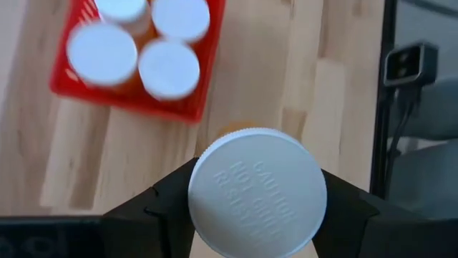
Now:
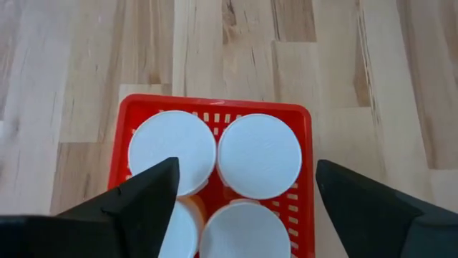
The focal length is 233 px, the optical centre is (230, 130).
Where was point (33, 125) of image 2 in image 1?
out of view
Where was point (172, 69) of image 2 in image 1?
out of view
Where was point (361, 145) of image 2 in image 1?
[277, 28]
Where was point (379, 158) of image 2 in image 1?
[287, 40]
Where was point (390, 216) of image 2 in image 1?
on the gripper
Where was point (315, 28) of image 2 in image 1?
out of view
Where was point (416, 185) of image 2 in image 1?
[306, 65]
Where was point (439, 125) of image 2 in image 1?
[333, 31]
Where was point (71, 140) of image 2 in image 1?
out of view
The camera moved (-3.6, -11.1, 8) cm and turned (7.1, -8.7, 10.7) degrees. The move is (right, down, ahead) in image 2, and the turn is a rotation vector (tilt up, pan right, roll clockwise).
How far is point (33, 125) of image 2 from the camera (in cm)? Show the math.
In image 1: out of view, so can't triangulate
Depth by eye: about 18.3 cm
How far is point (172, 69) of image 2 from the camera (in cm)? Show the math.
In image 1: out of view, so can't triangulate
Depth by eye: about 20.1 cm
